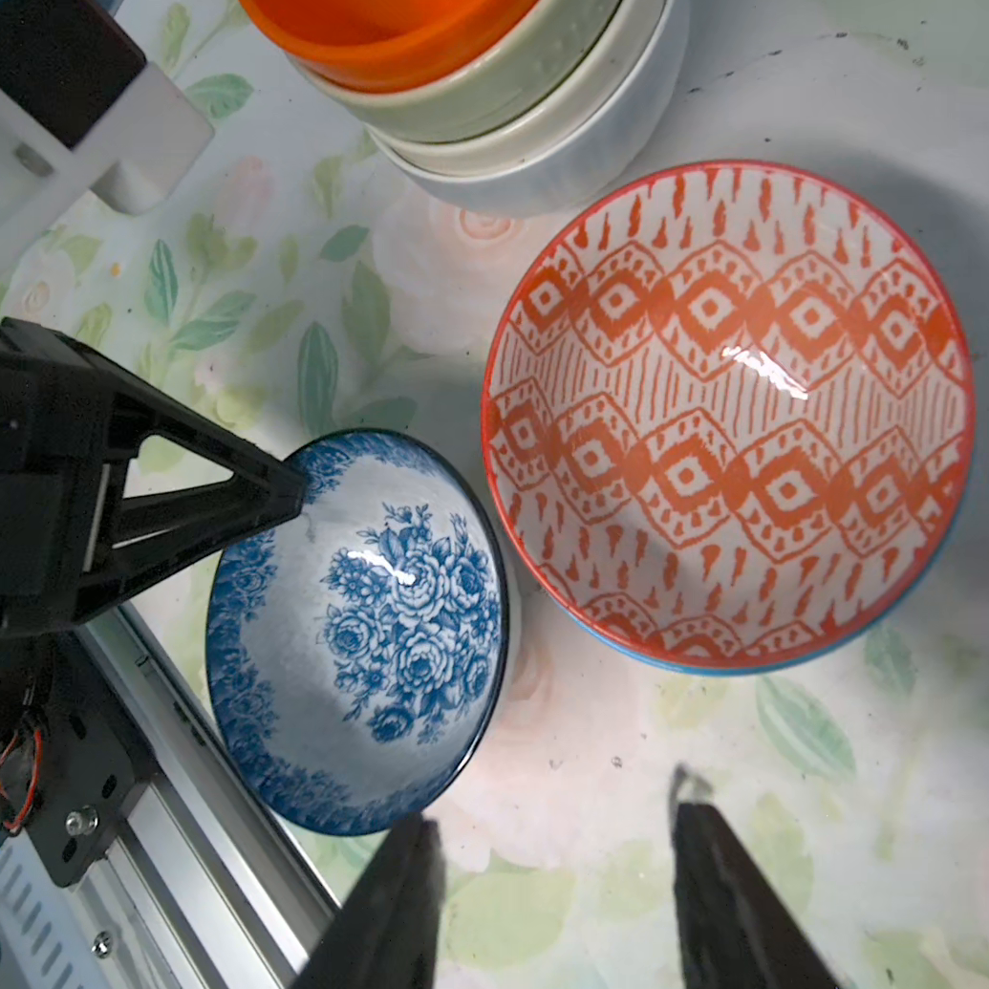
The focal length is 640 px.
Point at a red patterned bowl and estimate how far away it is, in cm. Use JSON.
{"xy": [731, 415], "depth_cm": 20.5}
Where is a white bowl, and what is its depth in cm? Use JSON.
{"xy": [552, 180], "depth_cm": 20.5}
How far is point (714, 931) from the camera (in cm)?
7.3
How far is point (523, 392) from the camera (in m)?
0.198
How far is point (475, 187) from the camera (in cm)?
20.4
